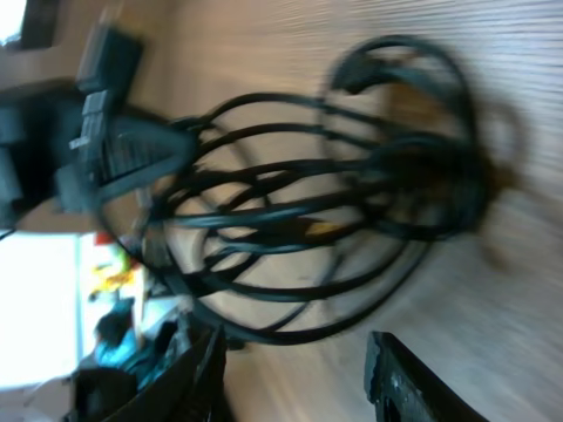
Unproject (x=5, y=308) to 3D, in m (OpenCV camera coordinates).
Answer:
(-1.533, 0.545, 2.181)

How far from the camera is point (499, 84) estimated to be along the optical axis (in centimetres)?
14.3

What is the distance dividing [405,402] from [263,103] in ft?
1.017

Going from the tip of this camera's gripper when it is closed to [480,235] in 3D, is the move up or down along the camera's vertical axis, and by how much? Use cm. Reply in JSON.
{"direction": "up", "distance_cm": 2.5}

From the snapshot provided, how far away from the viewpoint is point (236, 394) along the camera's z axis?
42.1 cm

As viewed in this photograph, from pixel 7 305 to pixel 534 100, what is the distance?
267.0 cm

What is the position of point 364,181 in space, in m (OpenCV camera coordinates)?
(0.037, -0.013, 0.168)

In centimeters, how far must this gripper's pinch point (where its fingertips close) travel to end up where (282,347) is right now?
23.7

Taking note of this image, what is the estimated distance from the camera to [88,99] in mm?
206

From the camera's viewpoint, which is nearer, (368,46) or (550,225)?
(550,225)

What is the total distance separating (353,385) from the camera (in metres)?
0.229

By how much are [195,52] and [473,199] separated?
52.8 centimetres

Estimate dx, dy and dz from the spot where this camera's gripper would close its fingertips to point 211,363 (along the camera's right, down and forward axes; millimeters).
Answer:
(-19, -3, -15)

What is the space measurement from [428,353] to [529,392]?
0.155 ft

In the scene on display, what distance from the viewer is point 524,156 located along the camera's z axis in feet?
0.440

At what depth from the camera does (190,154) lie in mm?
221

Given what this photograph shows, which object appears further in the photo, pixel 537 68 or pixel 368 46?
pixel 368 46

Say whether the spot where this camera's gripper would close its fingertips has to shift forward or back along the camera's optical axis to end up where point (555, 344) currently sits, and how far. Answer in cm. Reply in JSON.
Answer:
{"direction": "forward", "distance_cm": 3.0}

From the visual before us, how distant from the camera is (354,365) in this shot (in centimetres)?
22.8

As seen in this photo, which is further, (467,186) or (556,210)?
(467,186)

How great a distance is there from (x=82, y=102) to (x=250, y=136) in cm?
18.7

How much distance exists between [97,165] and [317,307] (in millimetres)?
165

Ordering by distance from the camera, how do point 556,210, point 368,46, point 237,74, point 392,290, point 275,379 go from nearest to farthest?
point 556,210
point 392,290
point 368,46
point 275,379
point 237,74

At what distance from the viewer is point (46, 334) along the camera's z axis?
2.300 m

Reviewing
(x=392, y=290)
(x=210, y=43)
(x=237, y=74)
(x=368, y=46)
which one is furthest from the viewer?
(x=210, y=43)

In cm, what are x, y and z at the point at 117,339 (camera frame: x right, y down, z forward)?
(-94.0, 74.1, 223.6)

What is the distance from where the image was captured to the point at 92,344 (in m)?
2.338
